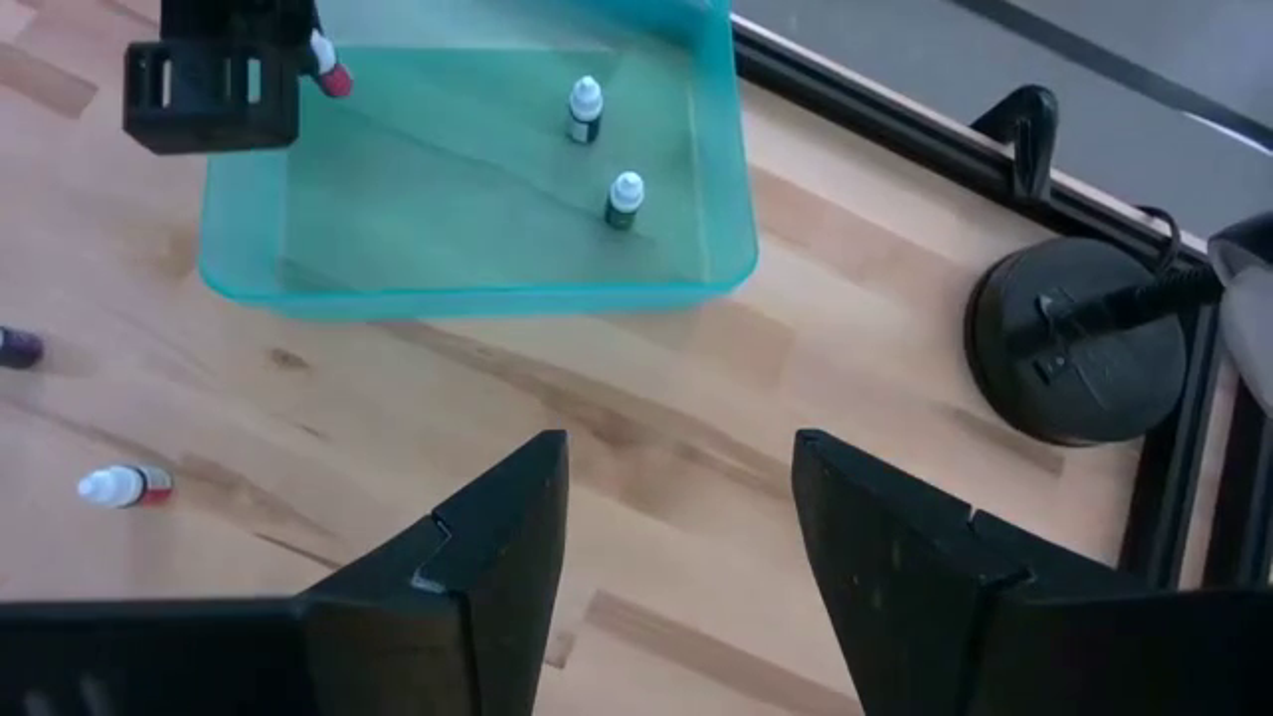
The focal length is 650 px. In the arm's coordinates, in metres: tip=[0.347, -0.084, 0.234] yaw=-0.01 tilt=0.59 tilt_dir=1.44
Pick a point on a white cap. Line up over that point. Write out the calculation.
White cap: at (112, 486)
Where the gripper would land: (617, 488)
Gap right in the image ~ -0.224 m
Gap up in the image ~ 0.000 m
Image right, in the arm's axes = (cos(yaw), sin(yaw)) = (cos(-0.01), sin(-0.01)) = (1.000, -0.010)
Image up, in the arm's axes = (-sin(yaw), cos(yaw)) = (0.010, 1.000)
Move = gap right * image right + gap up * image up = -0.224 * (1.000, -0.010) + 0.000 * (0.010, 1.000) = (-0.224, 0.002) m
Target = tip + move = (0.347, -0.084) + (-0.224, 0.002) = (0.123, -0.082) m
Length of the move = sqrt((-0.224)**2 + 0.002**2) = 0.224 m
Lined up already (within 0.02 m)? 0.224 >= 0.02, so no
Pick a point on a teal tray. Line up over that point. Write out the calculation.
Teal tray: at (418, 215)
Where the gripper would land: (617, 488)
Gap right in the image ~ -0.115 m
Gap up in the image ~ 0.151 m
Image right, in the arm's axes = (cos(yaw), sin(yaw)) = (cos(-0.01), sin(-0.01)) = (1.000, -0.010)
Image up, in the arm's axes = (-sin(yaw), cos(yaw)) = (0.010, 1.000)
Move = gap right * image right + gap up * image up = -0.115 * (1.000, -0.010) + 0.151 * (0.010, 1.000) = (-0.113, 0.152) m
Target = tip + move = (0.347, -0.084) + (-0.113, 0.152) = (0.234, 0.068) m
Length of the move = sqrt((-0.113)**2 + 0.152**2) = 0.189 m
Lined up already (within 0.02 m)? 0.189 >= 0.02, so no
